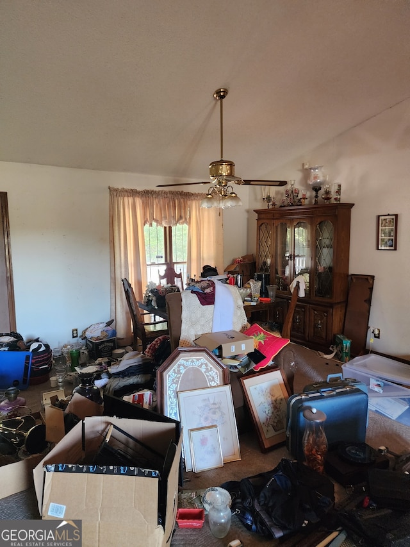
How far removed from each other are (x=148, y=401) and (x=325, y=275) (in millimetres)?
2998

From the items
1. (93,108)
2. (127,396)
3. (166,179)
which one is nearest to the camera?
(127,396)

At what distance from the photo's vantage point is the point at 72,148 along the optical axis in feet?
11.6

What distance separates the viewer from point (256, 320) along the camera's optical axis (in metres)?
5.00

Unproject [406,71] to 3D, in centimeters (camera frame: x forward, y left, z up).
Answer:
(294, -186, 187)

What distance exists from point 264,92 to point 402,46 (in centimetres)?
113

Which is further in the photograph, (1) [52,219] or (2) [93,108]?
(1) [52,219]

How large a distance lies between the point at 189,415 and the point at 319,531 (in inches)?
33.2

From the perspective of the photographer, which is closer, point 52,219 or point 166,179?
point 52,219

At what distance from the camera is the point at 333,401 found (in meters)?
1.89

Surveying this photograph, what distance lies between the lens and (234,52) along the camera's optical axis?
2.40 meters

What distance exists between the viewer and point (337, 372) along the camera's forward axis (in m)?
3.56

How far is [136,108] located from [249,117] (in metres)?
1.22

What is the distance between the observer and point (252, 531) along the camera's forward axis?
4.85ft

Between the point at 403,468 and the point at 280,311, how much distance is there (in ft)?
10.0

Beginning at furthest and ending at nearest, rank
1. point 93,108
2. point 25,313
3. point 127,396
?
1. point 25,313
2. point 93,108
3. point 127,396

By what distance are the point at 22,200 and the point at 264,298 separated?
3077 mm

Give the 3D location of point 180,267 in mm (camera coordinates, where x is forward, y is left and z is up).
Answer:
(5027, 390, 91)

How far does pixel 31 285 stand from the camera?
3.87 meters

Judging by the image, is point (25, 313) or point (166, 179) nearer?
point (25, 313)

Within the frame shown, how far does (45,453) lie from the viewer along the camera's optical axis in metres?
1.70

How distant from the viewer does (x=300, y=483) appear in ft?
5.12

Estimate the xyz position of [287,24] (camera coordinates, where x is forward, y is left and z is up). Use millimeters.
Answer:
(2217, -575, 1739)
